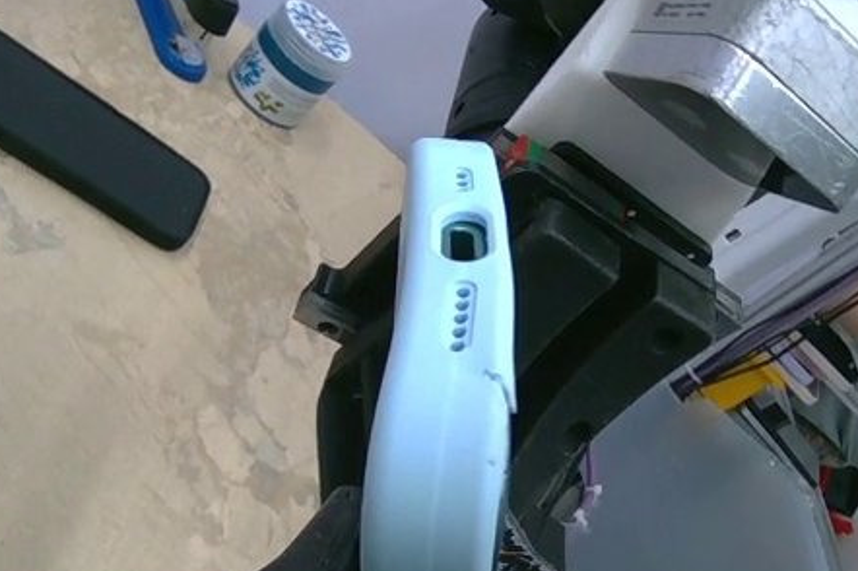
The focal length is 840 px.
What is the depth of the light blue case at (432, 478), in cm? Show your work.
Real size ≈ 1.2 cm
Opposite edges: (365, 470), (503, 487)
Apparent size = √((503 − 365)² + (487 − 470)²) = 139 px
Distance = focal length × real size / apparent size = 840 × 1.2 / 139 = 7.3 cm
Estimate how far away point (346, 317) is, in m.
0.237
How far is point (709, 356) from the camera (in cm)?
89.2
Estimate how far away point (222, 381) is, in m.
0.442
